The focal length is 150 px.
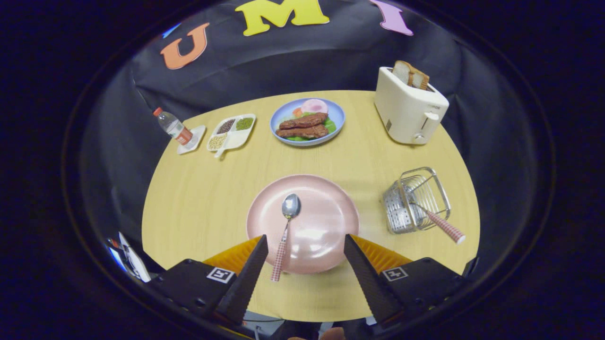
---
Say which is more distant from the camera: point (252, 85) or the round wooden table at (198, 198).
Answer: point (252, 85)
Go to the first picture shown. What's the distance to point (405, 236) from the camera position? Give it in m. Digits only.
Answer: 0.220
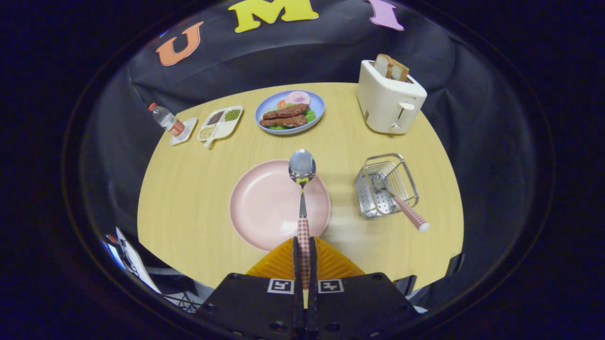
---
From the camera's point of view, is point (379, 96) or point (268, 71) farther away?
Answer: point (268, 71)
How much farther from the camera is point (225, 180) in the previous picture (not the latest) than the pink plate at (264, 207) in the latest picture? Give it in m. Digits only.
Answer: 0.048
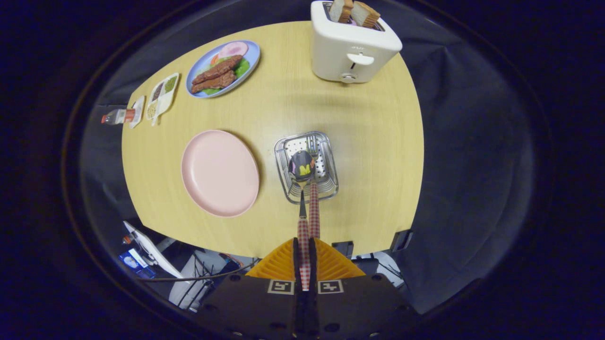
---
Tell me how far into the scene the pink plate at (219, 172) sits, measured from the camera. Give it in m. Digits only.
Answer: 0.296
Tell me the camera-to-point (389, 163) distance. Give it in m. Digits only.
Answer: 0.303
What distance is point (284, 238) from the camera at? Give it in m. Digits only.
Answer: 0.335
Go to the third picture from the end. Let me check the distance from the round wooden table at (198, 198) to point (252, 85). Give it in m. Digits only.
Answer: 0.569
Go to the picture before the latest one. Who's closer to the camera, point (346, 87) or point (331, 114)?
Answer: point (331, 114)
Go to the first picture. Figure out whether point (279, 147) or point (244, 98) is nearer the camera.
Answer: point (279, 147)
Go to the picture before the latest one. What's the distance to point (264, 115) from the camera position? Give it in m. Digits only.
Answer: 0.376
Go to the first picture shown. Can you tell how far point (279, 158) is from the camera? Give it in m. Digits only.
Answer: 0.354
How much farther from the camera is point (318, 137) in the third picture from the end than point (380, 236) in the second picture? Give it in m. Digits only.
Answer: 0.089
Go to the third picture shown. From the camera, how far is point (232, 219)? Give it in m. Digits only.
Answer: 0.326
